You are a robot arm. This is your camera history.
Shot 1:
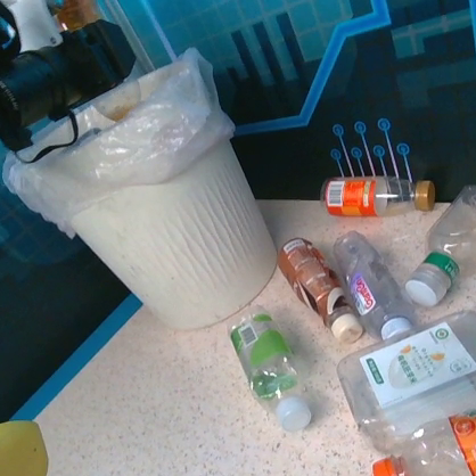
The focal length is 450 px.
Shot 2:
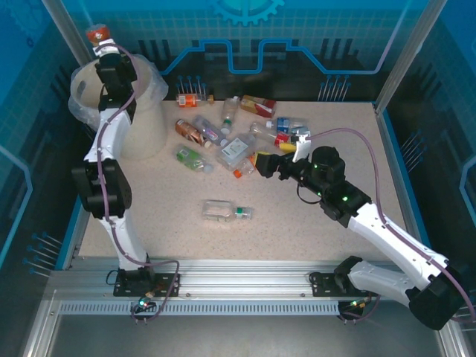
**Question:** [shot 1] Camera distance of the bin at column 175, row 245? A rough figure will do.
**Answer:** 54 centimetres

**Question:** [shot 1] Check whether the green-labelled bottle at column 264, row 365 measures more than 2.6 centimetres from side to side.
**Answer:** yes

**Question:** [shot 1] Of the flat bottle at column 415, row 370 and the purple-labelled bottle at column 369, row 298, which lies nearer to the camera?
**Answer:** the flat bottle

